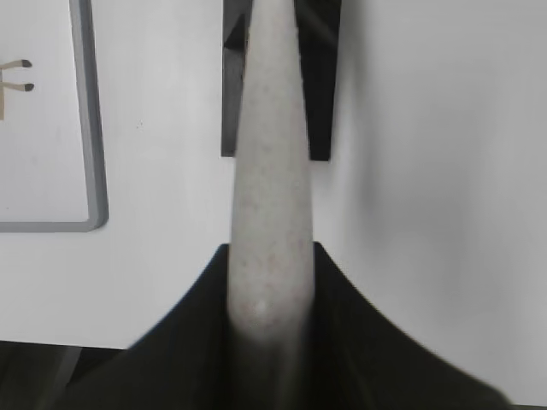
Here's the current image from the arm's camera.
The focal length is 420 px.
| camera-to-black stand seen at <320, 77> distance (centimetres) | 29.0 |
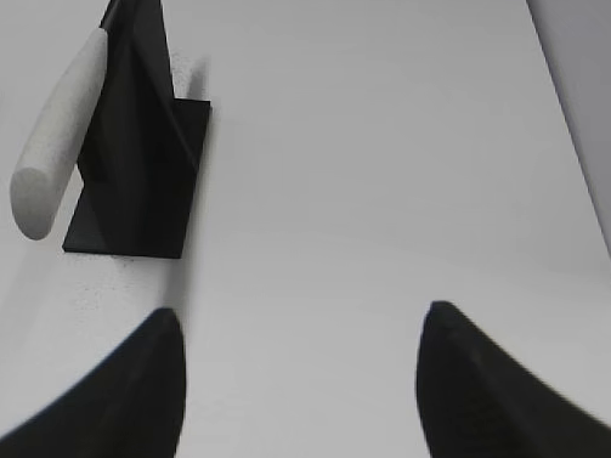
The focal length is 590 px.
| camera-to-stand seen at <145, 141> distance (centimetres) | 40.4 |
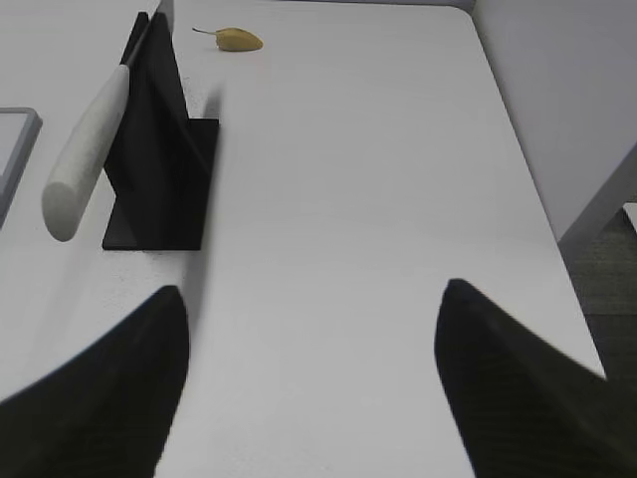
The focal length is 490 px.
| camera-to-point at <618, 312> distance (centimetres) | 125.2 |
